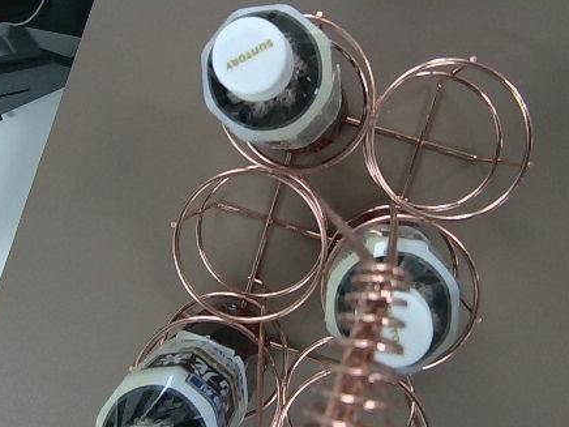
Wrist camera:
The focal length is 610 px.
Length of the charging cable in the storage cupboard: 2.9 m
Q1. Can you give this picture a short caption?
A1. Bottles with white caps standing in a copper-coloured wire rack.

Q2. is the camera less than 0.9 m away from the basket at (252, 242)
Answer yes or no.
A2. Yes.

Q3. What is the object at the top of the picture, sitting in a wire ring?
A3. A bottle with a white cap

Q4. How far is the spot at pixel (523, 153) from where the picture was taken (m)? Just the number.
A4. 0.433

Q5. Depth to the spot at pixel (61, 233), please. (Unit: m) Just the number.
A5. 0.464

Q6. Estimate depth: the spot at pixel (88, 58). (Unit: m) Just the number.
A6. 0.448

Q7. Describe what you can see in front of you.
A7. I'm looking down at a copper-coloured wire rack with round holders, three of which hold bottles while others are empty, on a plain grey-brown surface.

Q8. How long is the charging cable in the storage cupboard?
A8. 2.9 m

